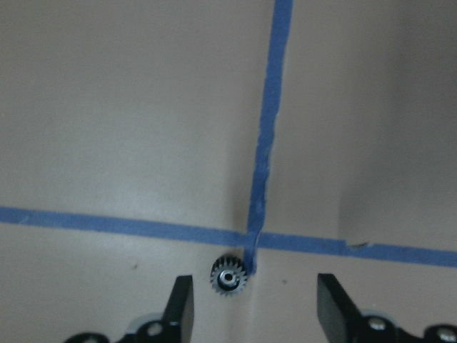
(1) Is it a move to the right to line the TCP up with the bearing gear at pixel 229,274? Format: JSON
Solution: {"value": false}
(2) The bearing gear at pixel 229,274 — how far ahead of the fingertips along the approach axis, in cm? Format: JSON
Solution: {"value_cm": 3.7}
